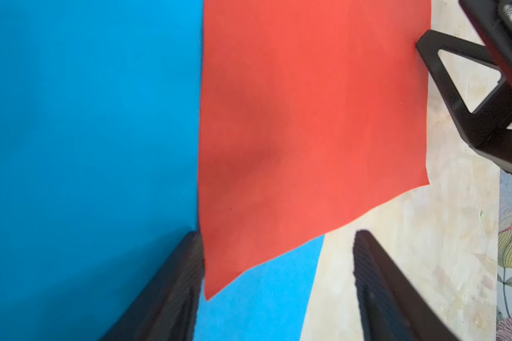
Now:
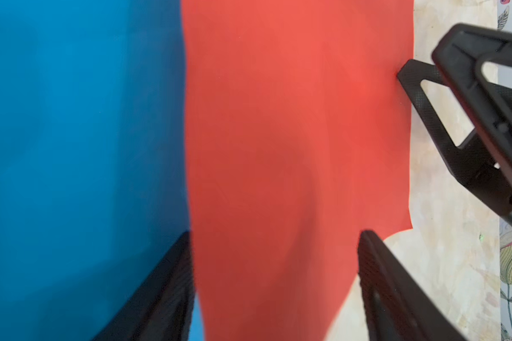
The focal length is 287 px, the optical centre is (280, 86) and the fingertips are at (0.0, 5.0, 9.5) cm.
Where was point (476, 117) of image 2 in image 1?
[497, 50]
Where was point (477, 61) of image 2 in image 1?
[500, 2]
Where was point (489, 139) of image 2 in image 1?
[509, 68]
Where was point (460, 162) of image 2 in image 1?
[473, 126]
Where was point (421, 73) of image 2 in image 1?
[438, 42]
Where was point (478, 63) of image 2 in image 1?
[500, 4]
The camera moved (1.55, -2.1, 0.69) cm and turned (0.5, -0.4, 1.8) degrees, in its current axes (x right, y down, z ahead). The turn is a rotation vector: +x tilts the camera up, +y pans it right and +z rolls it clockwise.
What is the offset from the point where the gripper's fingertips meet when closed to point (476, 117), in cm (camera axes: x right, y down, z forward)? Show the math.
Match in image 1: (497, 50)
Lens distortion: small
Corrected for the turn = (497, 50) rotated by (-0.5, 0.4, -1.8) degrees = (499, 46)
Parallax in y = 46 − 117 = -71 px
Pixels from centre = 46 − 86 = -40 px
Depth = (focal length × move down − pixels from centre × move ahead) ÷ parallax = (287 × (-2.1) − (-40) × 0.69) ÷ (-71) = (-602.7 − (-27.6)) ÷ (-71) = -575.1 ÷ (-71) = 8.1 cm
Right of the camera = (x − centre x) × depth ÷ focal length = (476 − 280) × 8.1 ÷ 287 = 5.5 cm
Down from the camera = (y − centre y) × depth ÷ focal length = (117 − 86) × 8.1 ÷ 287 = 0.9 cm
From the fingertips = (right, down, depth) − fingertips = (5.5, 0.9, 8.1) − (0.0, 5.0, 9.5) = (5.5, -4.1, -1.4) cm
Would closing now pinch that exact spot? no
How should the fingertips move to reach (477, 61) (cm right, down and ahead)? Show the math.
Match in image 1: (500, 2)
Lens distortion: small
Corrected for the turn = (500, 2) rotated by (-0.5, 0.4, -1.8) degrees = (500, -3)
Parallax in y = -3 − 61 = -64 px
Pixels from centre = -3 − 86 = -89 px
Depth = (focal length × move down − pixels from centre × move ahead) ÷ parallax = (287 × (-2.1) − (-89) × 0.69) ÷ (-64) = (-602.7 − (-61.41)) ÷ (-64) = -541.29 ÷ (-64) = 8.5 cm
Right of the camera = (x − centre x) × depth ÷ focal length = (477 − 280) × 8.5 ÷ 287 = 5.8 cm
Down from the camera = (y − centre y) × depth ÷ focal length = (61 − 86) × 8.5 ÷ 287 = -0.7 cm
From the fingertips = (right, down, depth) − fingertips = (5.8, -0.7, 8.5) − (0.0, 5.0, 9.5) = (5.8, -5.7, -1.0) cm
Would closing now pinch that exact spot? no
